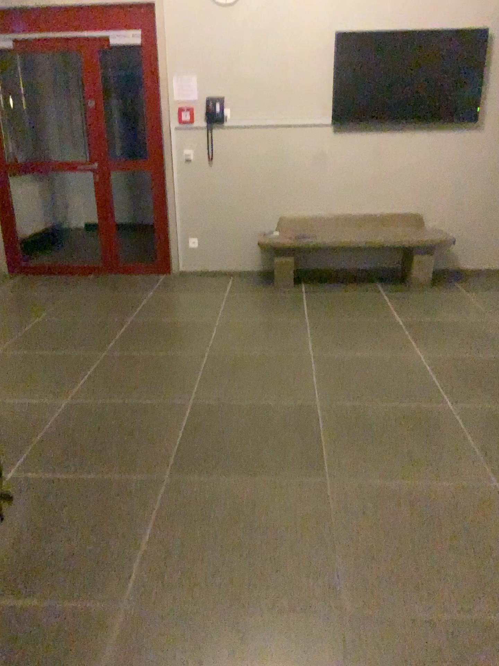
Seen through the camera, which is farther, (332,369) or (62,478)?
(332,369)

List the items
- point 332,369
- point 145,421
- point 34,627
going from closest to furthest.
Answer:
point 34,627
point 145,421
point 332,369

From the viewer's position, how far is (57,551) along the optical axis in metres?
1.95

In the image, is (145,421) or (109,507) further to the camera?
(145,421)

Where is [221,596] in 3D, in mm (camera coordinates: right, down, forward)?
(-87, 853, 1747)

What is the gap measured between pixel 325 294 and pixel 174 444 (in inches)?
97.5

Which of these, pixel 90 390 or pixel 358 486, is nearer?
pixel 358 486

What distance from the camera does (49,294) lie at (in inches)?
190

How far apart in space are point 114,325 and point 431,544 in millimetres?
2812

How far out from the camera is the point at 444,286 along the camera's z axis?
4.86m

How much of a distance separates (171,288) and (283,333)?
56.6 inches

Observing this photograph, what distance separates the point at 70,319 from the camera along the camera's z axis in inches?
166

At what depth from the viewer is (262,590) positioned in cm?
176

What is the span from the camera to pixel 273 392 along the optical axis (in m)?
3.07

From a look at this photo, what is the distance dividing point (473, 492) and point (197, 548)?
112 centimetres

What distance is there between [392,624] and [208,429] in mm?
1303

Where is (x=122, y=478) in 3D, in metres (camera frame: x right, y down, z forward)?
(-0.53, 0.65, 2.34)

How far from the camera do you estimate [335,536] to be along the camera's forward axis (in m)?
1.99

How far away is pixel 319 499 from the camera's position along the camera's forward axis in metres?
2.18

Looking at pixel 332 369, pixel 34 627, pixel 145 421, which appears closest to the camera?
pixel 34 627

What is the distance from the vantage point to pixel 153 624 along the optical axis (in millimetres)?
1652

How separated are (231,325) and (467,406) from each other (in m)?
1.78

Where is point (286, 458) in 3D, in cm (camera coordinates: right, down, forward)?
(17, 59, 247)
